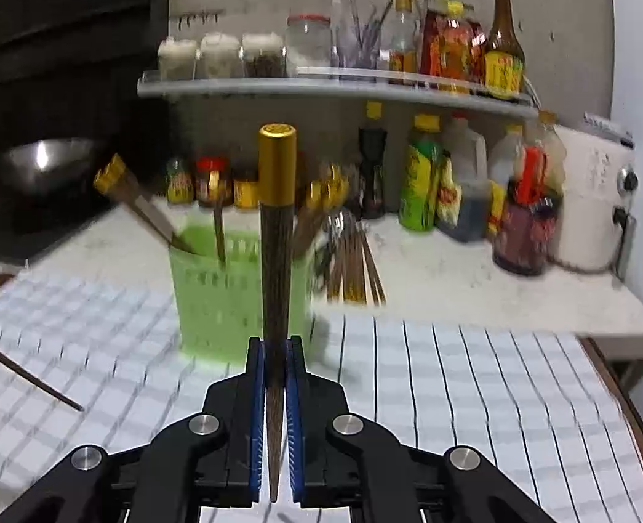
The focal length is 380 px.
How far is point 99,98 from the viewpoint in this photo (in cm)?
76.0

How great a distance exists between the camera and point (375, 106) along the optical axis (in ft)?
2.429

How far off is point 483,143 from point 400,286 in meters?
0.356

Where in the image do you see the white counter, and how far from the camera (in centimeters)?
(484,292), 58.4 centimeters

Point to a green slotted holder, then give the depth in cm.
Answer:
(232, 305), 36.2 cm

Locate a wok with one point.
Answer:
(45, 163)

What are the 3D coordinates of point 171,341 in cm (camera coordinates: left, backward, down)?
(17.7, -42.1, 9.7)

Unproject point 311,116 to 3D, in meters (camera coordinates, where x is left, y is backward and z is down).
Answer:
(0.018, -0.790, -0.316)

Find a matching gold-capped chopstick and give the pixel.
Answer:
(274, 237)

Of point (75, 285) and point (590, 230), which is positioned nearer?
point (75, 285)

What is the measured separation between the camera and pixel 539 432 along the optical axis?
32.3 centimetres

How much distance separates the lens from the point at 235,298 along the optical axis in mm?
358

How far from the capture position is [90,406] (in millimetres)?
311

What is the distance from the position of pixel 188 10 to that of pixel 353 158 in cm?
51.9

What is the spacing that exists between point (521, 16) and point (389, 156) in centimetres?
48.0

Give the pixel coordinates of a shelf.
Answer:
(329, 89)

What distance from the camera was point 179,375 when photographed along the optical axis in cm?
37.2

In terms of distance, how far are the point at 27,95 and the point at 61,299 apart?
73.4 centimetres

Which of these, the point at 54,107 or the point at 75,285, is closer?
the point at 75,285

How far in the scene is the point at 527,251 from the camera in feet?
2.014

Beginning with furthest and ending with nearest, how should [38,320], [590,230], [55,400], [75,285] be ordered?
[590,230], [75,285], [38,320], [55,400]

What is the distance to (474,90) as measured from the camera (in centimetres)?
63.6
